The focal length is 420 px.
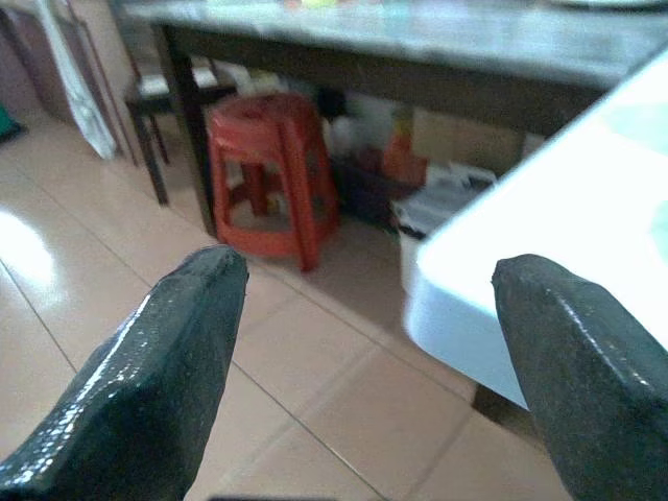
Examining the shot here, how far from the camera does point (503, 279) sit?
0.10m

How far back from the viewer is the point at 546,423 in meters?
0.08

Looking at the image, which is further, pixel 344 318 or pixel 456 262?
pixel 344 318

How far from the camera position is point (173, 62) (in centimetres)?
110.7

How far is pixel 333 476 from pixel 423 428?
0.21 metres

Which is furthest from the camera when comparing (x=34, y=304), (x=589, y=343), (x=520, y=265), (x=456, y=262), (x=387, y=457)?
(x=34, y=304)

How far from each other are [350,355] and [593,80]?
76.1 cm

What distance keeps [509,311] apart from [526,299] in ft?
0.04

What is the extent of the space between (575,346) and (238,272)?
6.7cm

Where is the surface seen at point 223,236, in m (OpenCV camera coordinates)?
(-0.336, -0.023, 1.275)

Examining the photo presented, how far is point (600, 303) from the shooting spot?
0.07m

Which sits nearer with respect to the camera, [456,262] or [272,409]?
[456,262]

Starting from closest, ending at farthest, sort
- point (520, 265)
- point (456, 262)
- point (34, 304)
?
point (520, 265)
point (456, 262)
point (34, 304)

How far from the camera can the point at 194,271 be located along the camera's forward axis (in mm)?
78

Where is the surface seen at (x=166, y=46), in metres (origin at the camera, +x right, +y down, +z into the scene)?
(-0.431, -0.502, 1.077)

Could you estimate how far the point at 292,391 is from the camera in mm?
953

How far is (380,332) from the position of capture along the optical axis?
108.0 centimetres

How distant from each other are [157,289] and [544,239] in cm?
20.3

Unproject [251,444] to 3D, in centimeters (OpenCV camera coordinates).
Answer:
(-17.4, 41.0, 86.5)

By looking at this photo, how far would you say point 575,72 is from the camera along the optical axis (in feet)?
1.52

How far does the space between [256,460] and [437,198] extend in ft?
2.40

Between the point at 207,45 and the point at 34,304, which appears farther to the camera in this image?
the point at 34,304

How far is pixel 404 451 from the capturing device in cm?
84.2
